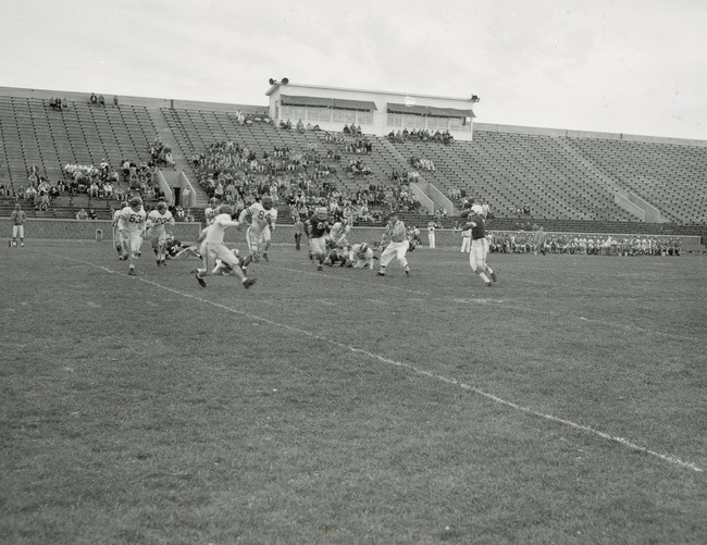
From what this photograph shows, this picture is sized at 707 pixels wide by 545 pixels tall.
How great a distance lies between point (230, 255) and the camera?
48.1 ft

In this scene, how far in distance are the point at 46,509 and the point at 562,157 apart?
5605 cm

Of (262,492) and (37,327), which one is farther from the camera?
(37,327)

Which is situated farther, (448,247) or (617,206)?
(617,206)

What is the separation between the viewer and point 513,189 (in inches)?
1934

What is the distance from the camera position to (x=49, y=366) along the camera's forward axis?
302 inches

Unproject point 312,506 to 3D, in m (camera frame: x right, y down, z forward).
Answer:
(-0.23, 1.35, 4.41)

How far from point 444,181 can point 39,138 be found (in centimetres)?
2437

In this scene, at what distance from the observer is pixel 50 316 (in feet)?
35.3

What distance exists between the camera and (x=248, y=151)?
45.5m

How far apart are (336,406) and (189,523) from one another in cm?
243

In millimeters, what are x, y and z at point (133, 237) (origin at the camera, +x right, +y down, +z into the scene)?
(-5154, -819, 17780)

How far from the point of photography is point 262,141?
48.5 metres

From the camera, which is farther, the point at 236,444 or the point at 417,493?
the point at 236,444

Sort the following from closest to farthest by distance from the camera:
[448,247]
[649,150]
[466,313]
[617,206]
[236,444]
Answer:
1. [236,444]
2. [466,313]
3. [448,247]
4. [617,206]
5. [649,150]

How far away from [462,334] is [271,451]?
5.33 metres

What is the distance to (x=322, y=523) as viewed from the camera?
4208 mm

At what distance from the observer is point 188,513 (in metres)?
4.28

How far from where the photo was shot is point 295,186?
42208 millimetres

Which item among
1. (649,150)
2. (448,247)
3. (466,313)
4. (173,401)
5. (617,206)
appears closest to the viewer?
(173,401)

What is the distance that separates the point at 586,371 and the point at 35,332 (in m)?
6.60

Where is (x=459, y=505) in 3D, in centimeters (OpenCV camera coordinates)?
(62, 136, 446)

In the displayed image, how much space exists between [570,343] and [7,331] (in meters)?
7.09
